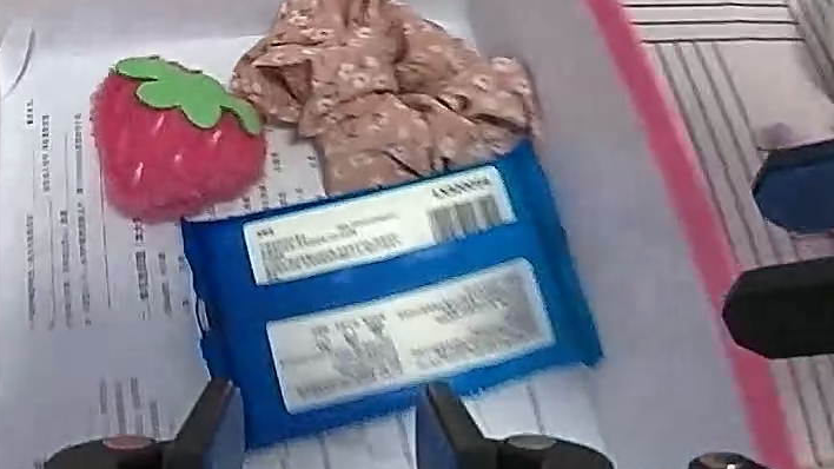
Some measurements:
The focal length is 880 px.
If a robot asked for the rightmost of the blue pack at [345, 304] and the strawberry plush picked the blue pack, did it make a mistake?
No
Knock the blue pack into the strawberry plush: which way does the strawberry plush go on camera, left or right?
Left
